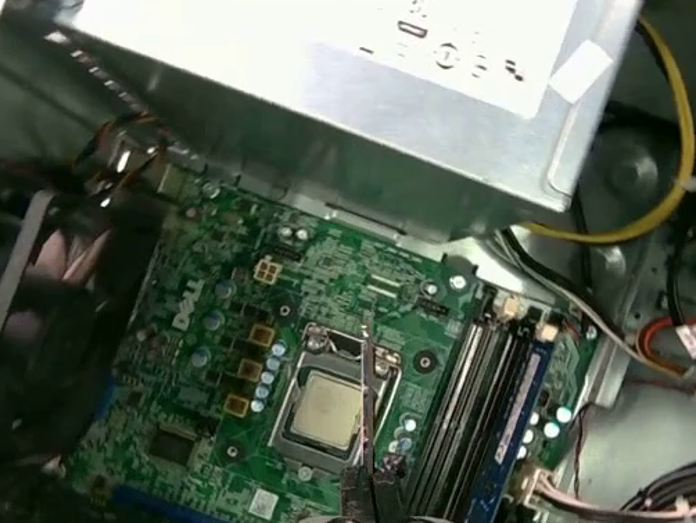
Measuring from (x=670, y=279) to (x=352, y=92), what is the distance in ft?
0.54

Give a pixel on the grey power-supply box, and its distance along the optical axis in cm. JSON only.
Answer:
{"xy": [338, 46], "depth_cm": 13.6}

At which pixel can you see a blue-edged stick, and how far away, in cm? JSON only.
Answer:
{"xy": [524, 400], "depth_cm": 25.4}

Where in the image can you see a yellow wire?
(685,138)

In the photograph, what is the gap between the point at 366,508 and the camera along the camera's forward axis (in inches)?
4.78

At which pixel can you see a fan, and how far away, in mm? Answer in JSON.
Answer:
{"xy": [20, 339], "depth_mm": 148}

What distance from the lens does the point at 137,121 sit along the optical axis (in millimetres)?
201

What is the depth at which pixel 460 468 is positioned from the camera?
10.64 inches

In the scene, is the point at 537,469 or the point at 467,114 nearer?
the point at 467,114

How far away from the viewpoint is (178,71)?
136 millimetres

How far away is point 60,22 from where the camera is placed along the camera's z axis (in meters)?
0.13

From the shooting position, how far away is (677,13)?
0.19 meters

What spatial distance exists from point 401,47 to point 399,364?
0.17 meters

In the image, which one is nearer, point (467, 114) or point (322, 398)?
point (467, 114)

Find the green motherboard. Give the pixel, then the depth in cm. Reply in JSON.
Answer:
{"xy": [193, 391], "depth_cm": 27.0}

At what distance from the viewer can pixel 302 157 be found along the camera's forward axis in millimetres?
188

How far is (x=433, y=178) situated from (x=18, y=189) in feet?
0.35

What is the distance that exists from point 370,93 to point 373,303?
15.3cm

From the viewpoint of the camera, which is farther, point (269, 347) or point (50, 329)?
point (269, 347)

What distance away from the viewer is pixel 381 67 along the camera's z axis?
0.446 feet

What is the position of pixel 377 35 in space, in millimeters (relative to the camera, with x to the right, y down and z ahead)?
(7, -55, 136)

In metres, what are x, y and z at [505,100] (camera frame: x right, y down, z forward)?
(0.039, -0.040, 0.137)
